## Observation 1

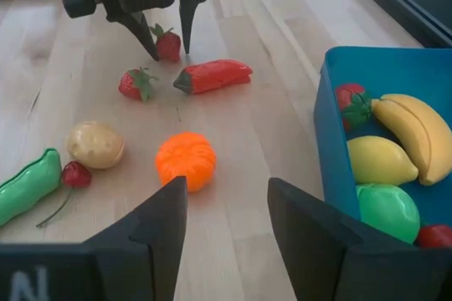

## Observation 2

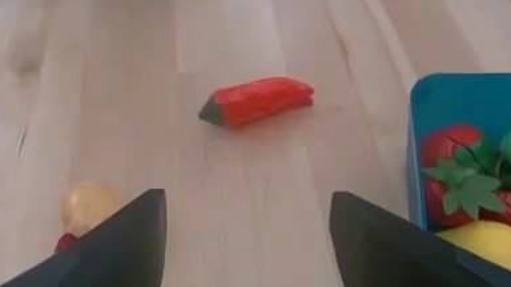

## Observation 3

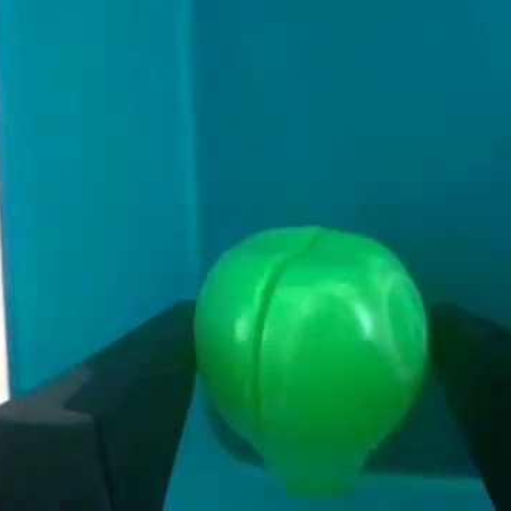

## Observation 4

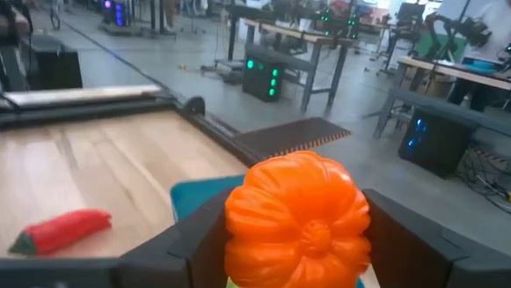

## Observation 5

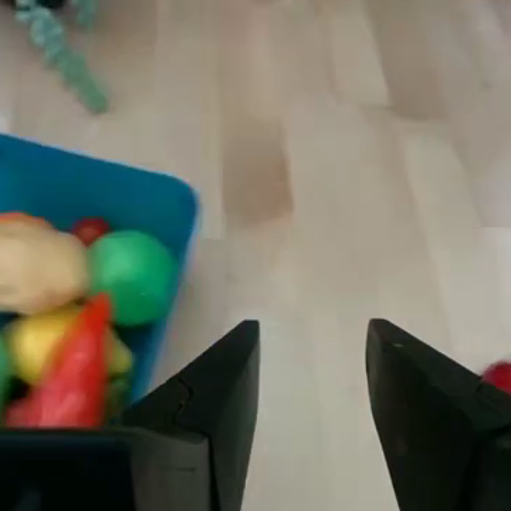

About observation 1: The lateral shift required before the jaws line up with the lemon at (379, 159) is 123 mm to the right.
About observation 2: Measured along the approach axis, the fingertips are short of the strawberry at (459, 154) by 133 mm.
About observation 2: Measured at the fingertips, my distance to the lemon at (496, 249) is 176 mm.
